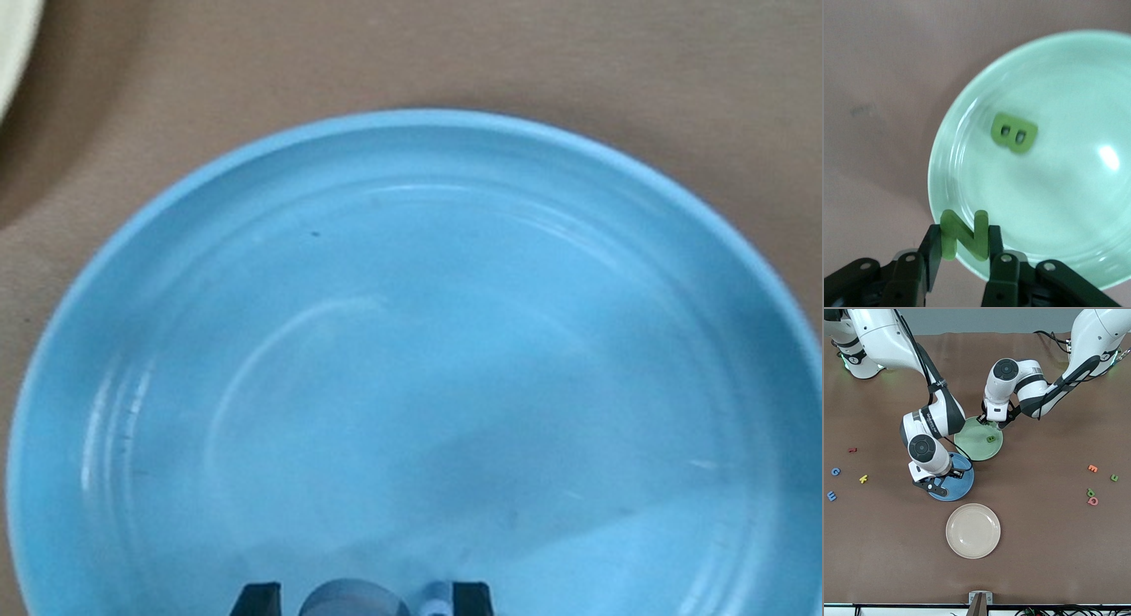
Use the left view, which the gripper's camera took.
I want to know how far pixel x=626, y=145 is from the camera.
Answer: 18.5 centimetres
Taking pixel x=608, y=169 as the reference, how far behind it is pixel x=229, y=519 in depth?
Answer: 3.9 centimetres
Estimate the camera's range to pixel x=183, y=201.
Answer: 16.6 centimetres
